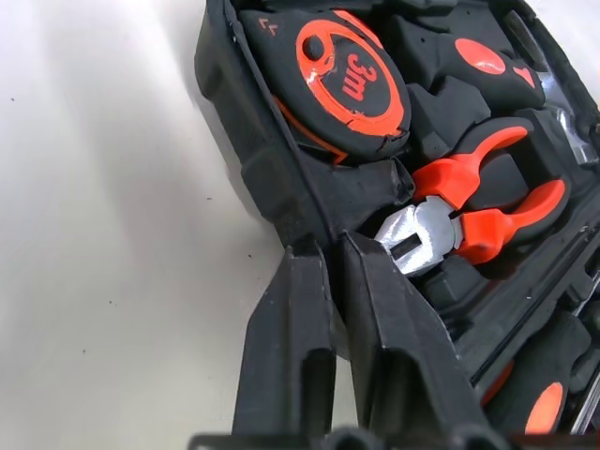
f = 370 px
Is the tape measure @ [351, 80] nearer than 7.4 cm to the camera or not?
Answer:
No.
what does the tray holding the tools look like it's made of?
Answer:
black molded plastic
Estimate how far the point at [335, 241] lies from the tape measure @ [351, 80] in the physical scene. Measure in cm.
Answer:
Somewhere around 5.7 cm.
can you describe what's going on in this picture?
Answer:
a black tool case with a tape measure, small red-handled pliers and other black and orange tools sits on a pale, speckled surface. two dark gripper fingers reach in from the bottom and are at the edge of the case.
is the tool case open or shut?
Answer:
it's open, with the tools inside showing.
